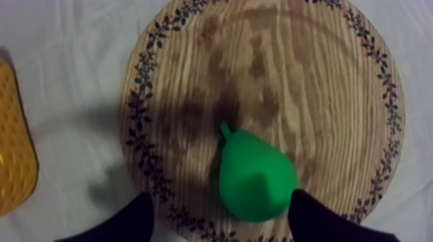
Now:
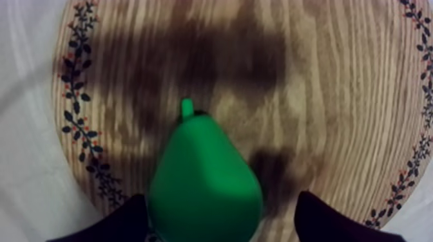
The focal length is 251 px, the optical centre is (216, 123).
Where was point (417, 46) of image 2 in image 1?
[378, 75]
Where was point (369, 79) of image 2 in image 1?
[343, 103]
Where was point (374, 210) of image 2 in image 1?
[359, 200]
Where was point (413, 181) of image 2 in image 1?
[388, 175]
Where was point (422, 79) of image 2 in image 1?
[384, 98]
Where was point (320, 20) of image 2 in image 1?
[306, 65]
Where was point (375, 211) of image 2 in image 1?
[360, 200]
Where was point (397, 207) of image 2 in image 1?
[379, 197]
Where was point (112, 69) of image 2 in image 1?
[168, 100]
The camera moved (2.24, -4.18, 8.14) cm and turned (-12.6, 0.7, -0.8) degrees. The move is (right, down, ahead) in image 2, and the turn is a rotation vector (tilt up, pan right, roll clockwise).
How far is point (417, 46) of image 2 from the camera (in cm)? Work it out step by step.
Match in image 1: (378, 75)
Lens distortion: too large to triangulate
Depth ≈ 15.2 cm
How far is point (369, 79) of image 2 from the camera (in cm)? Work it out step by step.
Match in image 1: (343, 103)
Lens distortion: too large to triangulate
Depth ≈ 16.5 cm
